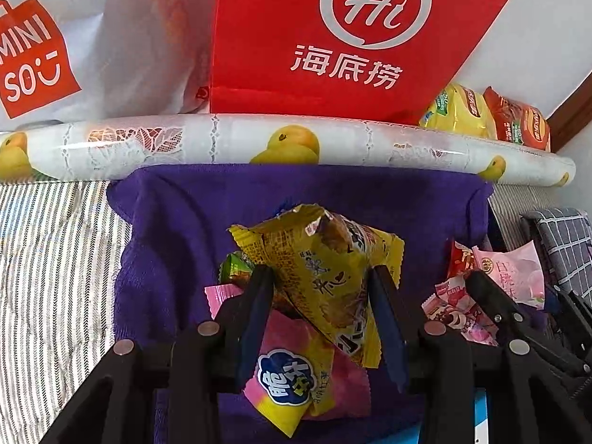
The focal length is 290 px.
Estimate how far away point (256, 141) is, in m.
0.20
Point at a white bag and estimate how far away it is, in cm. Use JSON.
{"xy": [128, 51], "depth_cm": 15.3}
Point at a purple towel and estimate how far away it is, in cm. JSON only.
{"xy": [181, 212], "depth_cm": 19.3}
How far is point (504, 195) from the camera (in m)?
0.36
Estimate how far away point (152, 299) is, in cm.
14.6
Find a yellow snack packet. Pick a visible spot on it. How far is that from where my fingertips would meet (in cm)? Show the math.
Where the fingertips would meet: pixel (319, 274), depth ≈ 13.1 cm
Yellow snack packet: pixel (321, 255), depth ≈ 10.5 cm
Forward = object depth - fingertip depth = 10.5 - 13.1 = -2.6 cm
Right of the fingertips ≈ 0.1 cm
Down from the fingertips ≈ -1.4 cm
Straight-line distance = sqrt(forward^2 + right^2 + down^2) = sqrt((-2.6)^2 + 0.1^2 + (-1.4)^2) = 3.0 cm
